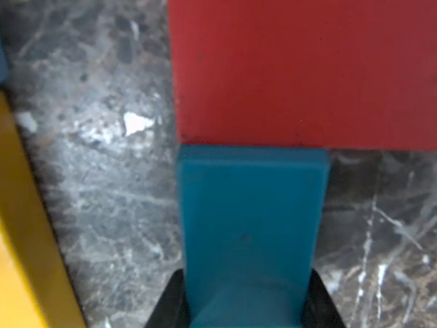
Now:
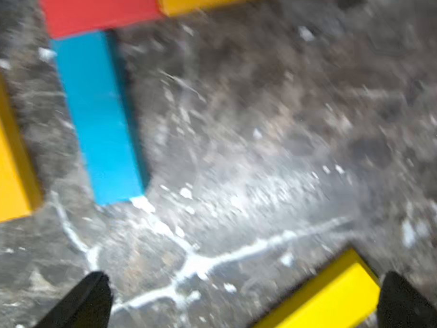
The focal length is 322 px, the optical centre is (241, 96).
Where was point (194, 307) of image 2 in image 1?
out of view
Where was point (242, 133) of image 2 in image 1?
out of view
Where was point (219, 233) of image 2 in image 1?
out of view
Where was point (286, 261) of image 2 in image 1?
out of view
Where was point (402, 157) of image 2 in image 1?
out of view
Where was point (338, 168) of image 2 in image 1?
out of view
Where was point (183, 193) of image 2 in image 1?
out of view
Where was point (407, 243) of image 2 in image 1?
out of view
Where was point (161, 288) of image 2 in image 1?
out of view
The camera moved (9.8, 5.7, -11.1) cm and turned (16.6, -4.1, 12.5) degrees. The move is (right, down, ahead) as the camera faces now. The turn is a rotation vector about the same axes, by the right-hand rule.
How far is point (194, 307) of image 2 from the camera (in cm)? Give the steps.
Match in image 1: out of view, so can't triangulate
Depth by eye ≈ 21.2 cm
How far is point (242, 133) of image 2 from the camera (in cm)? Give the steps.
Match in image 1: out of view, so can't triangulate
Depth by eye ≈ 19.3 cm
